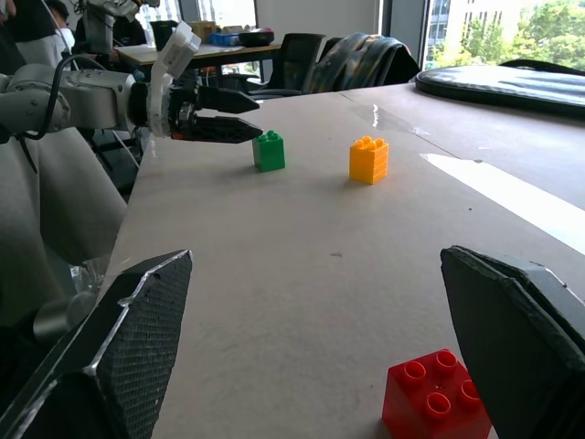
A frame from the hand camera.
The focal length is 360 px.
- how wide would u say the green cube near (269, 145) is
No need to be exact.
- 4 centimetres.
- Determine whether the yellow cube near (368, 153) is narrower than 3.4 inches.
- Yes.
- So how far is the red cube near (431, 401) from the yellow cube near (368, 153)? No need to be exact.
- 27 centimetres.
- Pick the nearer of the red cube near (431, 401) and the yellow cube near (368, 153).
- The red cube.
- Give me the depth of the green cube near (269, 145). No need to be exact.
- 42 centimetres.
